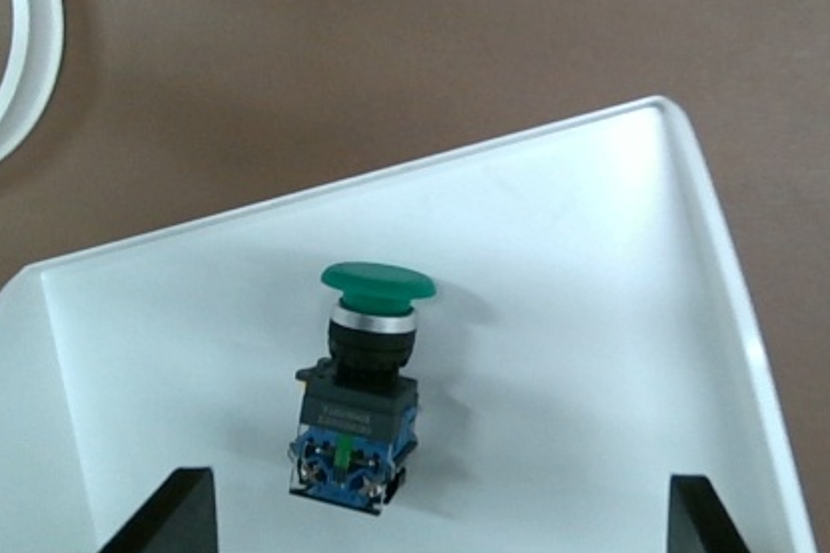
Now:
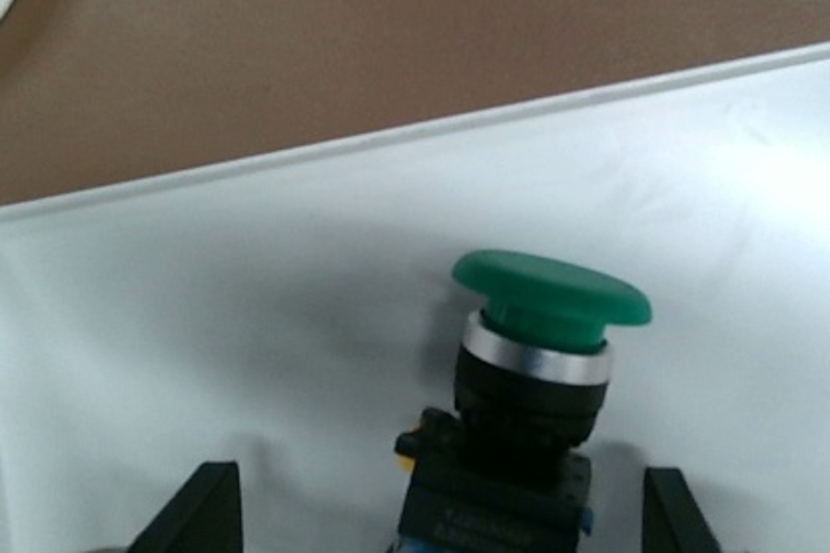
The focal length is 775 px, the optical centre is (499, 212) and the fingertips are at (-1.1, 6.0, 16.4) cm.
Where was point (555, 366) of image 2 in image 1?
[380, 324]
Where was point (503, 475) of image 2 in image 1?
[355, 386]
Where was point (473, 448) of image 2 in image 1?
[340, 373]
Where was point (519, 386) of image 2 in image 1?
[362, 337]
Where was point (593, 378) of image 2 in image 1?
[405, 329]
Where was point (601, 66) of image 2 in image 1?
[412, 145]
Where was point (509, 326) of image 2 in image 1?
[354, 305]
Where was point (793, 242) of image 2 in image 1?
[524, 244]
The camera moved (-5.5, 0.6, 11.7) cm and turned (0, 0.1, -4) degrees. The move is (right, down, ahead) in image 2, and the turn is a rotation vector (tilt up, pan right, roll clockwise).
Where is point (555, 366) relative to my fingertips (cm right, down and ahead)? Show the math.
Same point in image 1: (380, 324)
Lens distortion: small
With the camera's turn undone = (380, 324) rotated by (0, -0.1, 4) degrees = (371, 315)
Shift in x = 371 − 555 = -184 px
Pixels from centre = 371 − 499 = -128 px
Depth = (focal length × move right − pixels from centre × move ahead) ÷ shift = (775 × (-5.5) − (-128) × 11.7) ÷ (-184) = (-4262.5 − (-1497.6)) ÷ (-184) = -2764.9 ÷ (-184) = 15.0 cm
Right of the camera = (x − centre x) × depth ÷ focal length = (555 − 499) × 15.0 ÷ 775 = 1.1 cm
Down from the camera = (y − centre y) × depth ÷ focal length = (366 − 212) × 15.0 ÷ 775 = 3.0 cm
From the fingertips = (right, down, depth) − fingertips = (1.1, 3.0, 15.0) − (-1.1, 6.0, 16.4) = (2.2, -3.0, -1.4) cm
Is that point where the fingertips would close? no
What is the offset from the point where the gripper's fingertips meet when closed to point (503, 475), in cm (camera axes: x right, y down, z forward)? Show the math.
Same point in image 1: (355, 386)
Lens distortion: small
With the camera's turn undone = (355, 386) rotated by (0, -0.1, 4) degrees = (342, 376)
Shift in x = 342 − 503 = -161 px
Pixels from centre = 342 − 499 = -157 px
Depth = (focal length × move right − pixels from centre × move ahead) ÷ shift = (775 × (-5.5) − (-157) × 11.7) ÷ (-161) = (-4262.5 − (-1836.9)) ÷ (-161) = -2425.6 ÷ (-161) = 15.1 cm
Right of the camera = (x − centre x) × depth ÷ focal length = (503 − 499) × 15.1 ÷ 775 = 0.1 cm
Down from the camera = (y − centre y) × depth ÷ focal length = (475 − 212) × 15.1 ÷ 775 = 5.1 cm
From the fingertips = (right, down, depth) − fingertips = (0.1, 5.1, 15.1) − (-1.1, 6.0, 16.4) = (1.2, -0.9, -1.3) cm
Is that point where the fingertips would close? maybe
